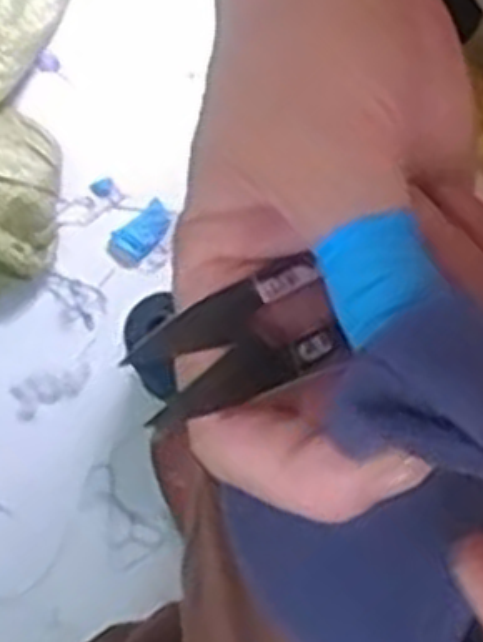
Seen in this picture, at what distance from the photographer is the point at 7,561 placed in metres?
0.854

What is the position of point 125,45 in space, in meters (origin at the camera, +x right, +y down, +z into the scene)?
(-0.091, -0.217, 0.925)

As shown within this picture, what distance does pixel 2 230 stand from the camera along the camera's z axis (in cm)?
85.2

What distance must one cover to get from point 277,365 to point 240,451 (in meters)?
0.021

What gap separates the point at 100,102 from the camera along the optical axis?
2.983 ft

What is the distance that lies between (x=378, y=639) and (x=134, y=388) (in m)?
0.543

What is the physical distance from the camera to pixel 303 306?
252mm

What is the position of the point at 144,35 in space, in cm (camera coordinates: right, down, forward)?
(-7.7, -22.6, 92.9)

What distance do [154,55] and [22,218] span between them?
0.175 metres

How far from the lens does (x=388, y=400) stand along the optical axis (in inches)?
8.07

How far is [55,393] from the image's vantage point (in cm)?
86.6

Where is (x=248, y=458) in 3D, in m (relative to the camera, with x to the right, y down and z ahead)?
(0.002, 0.026, 0.227)

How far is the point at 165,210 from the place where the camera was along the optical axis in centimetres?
88.4

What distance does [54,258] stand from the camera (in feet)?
2.874

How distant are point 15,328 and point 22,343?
1.2 centimetres

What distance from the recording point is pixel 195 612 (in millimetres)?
402
